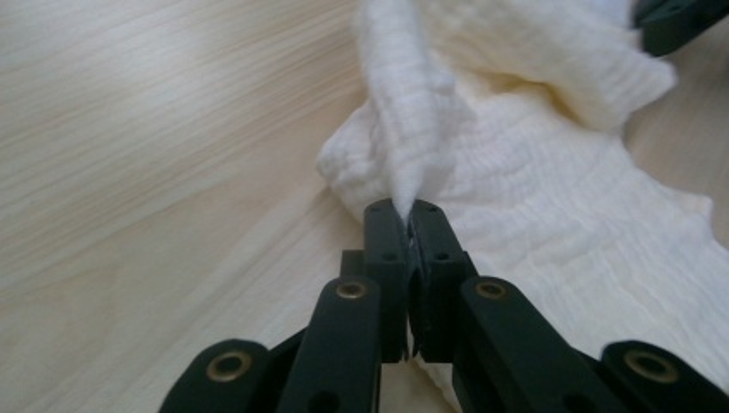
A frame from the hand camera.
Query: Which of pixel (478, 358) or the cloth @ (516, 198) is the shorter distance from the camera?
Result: pixel (478, 358)
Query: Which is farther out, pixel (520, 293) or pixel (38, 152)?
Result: pixel (38, 152)
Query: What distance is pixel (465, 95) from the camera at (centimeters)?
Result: 17.9
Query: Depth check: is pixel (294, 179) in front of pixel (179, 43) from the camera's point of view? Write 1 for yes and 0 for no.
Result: 1
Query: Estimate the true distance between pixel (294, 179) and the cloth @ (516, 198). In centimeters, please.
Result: 9.2
